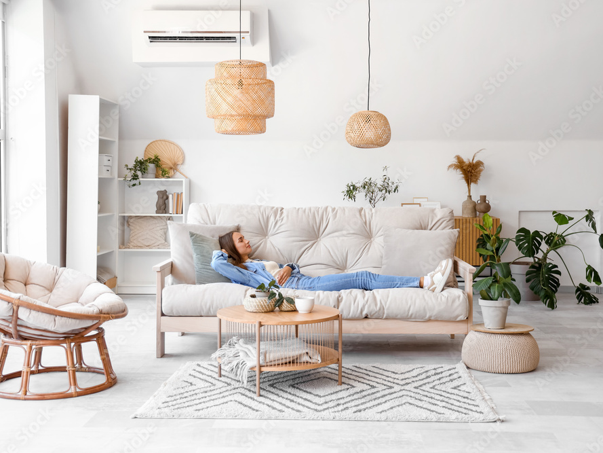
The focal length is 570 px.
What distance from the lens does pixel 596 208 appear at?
20.2 ft

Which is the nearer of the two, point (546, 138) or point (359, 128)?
point (359, 128)

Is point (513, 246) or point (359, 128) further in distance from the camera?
point (513, 246)

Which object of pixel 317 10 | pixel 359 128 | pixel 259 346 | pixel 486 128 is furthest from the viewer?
pixel 486 128

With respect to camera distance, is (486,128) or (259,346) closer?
(259,346)

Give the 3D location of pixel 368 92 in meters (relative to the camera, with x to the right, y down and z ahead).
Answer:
(0.57, -1.15, 4.92)

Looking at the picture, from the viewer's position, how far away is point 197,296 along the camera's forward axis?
3.51 m

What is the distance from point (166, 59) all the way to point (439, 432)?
395cm

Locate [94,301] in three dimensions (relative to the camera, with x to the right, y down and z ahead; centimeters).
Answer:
(-110, 40, 304)

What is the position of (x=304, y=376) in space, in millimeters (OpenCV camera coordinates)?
(15, 827, 3172)

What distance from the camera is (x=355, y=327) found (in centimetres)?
350

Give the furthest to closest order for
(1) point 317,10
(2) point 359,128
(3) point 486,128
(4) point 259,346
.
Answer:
(3) point 486,128 > (1) point 317,10 > (2) point 359,128 > (4) point 259,346

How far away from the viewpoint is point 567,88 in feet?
18.3

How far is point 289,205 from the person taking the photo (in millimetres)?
6190

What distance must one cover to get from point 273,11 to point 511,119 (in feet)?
8.74

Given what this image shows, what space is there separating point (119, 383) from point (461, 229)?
3.87 metres

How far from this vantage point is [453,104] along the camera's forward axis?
227 inches

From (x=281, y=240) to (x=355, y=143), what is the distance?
90cm

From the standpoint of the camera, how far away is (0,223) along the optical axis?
15.3 ft

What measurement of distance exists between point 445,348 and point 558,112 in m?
3.20

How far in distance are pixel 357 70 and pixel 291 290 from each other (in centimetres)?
271

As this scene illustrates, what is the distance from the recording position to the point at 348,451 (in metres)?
2.25

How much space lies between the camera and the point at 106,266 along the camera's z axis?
19.2ft
